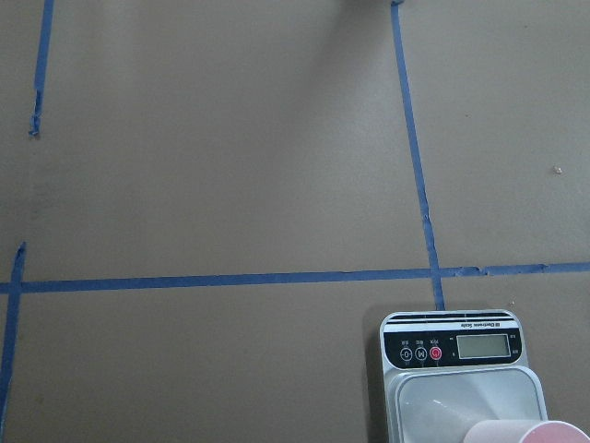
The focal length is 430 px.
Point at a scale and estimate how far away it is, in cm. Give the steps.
Location: (457, 373)
Endpoints: (384, 381), (528, 369)
Span in pixels = √((528 - 384)² + (381 - 369)²) = 144 px
Actual span ≈ 13.9 cm
Depth = focal length × actual span / span in pixels = 430 × 13.9 / 144 = 41.5 cm
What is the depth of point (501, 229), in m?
0.48
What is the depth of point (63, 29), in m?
0.46
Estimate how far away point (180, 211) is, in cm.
42.3
